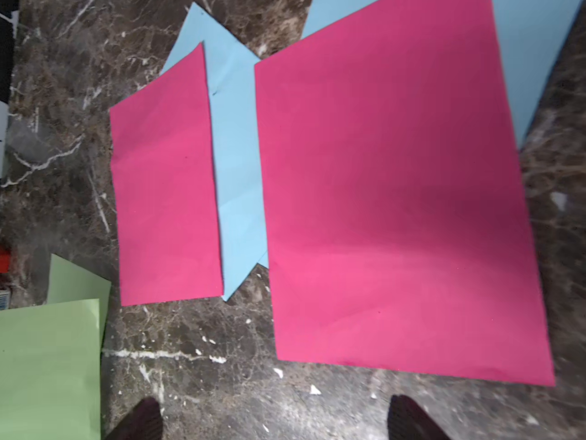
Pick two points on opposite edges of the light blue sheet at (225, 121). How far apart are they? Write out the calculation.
Physical size ≈ 23.0 cm
Opposite edges: (194, 3), (261, 256)
Size in pixels = √((261 - 194)² + (256 - 3)²) = 262 px
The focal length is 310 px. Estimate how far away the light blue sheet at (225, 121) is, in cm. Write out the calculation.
Depth = focal length · physical size / size in pixels = 310 · 23.0 / 262 = 27.2 cm
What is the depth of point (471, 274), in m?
0.157
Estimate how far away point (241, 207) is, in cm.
24.3
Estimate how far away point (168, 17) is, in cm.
30.7
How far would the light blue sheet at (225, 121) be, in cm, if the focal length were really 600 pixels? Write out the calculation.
Depth = focal length · physical size / size in pixels = 600 · 23.0 / 262 = 52.7 cm
